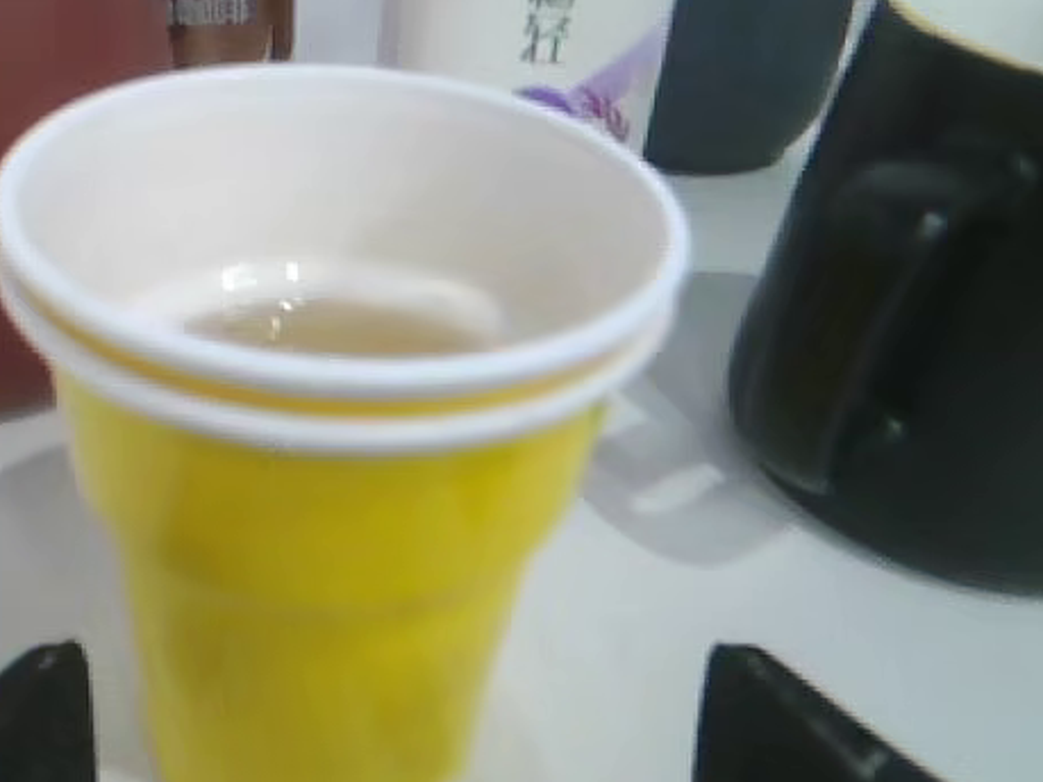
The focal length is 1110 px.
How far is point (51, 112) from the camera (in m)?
0.187
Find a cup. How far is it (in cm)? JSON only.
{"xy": [328, 519], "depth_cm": 9.9}
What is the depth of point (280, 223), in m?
0.146
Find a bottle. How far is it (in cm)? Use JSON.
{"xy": [544, 7], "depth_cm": 21.4}
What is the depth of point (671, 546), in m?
0.197
